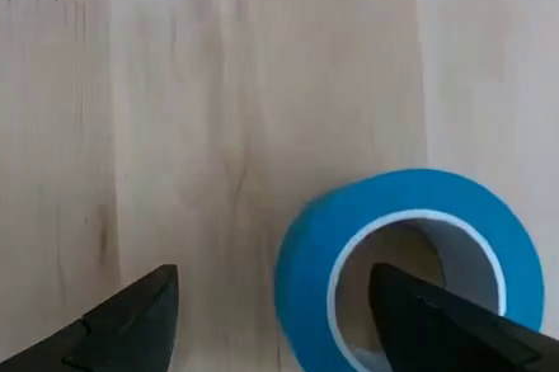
- the blue tape roll at pixel <517, 263> lateral side relative to the gripper: right
- Cam view up-or-down from the gripper axis for the blue tape roll at pixel <517, 263>: up
